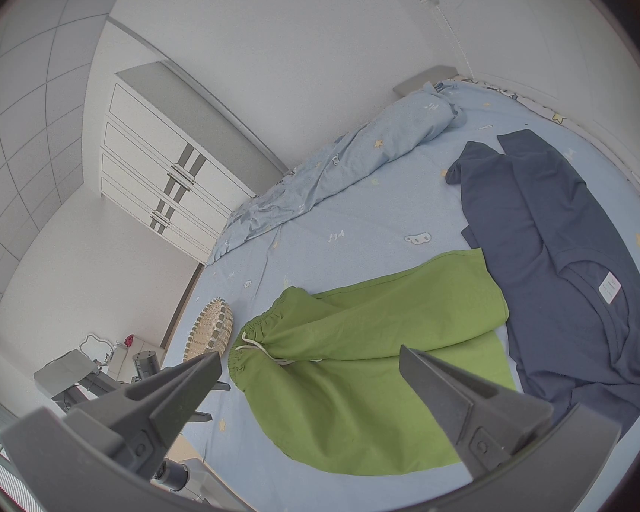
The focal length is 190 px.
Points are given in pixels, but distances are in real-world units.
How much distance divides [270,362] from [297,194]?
2.105 ft

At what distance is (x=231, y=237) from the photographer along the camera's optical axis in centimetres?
106.4

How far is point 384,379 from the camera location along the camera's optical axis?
0.816 ft

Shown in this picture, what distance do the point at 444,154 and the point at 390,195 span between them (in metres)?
0.195

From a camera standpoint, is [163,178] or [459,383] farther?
[163,178]

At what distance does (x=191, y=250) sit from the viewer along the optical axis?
82.35 inches

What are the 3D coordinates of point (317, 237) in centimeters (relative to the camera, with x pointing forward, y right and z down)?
(58.9, -0.9, -5.6)

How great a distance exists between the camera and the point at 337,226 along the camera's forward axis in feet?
1.837

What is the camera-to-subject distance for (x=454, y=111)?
44.5 cm

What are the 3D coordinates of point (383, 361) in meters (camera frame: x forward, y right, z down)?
(0.261, 0.097, 0.156)

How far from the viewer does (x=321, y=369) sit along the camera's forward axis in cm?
31.2

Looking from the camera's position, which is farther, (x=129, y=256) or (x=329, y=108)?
(x=129, y=256)

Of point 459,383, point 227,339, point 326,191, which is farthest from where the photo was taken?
point 326,191

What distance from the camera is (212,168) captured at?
4.014 feet

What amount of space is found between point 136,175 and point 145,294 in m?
1.718

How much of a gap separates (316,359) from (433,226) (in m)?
0.343

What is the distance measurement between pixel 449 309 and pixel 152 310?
3.301 metres

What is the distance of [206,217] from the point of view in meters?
1.626

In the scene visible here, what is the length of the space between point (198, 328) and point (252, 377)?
1.702ft

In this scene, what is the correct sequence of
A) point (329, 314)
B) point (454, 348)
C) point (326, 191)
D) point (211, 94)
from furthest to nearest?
point (211, 94) > point (326, 191) > point (329, 314) > point (454, 348)

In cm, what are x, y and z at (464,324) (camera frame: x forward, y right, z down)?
(21.0, 18.9, 8.7)

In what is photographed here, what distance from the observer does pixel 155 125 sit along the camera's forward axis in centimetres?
92.2

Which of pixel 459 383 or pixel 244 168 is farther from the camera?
pixel 244 168
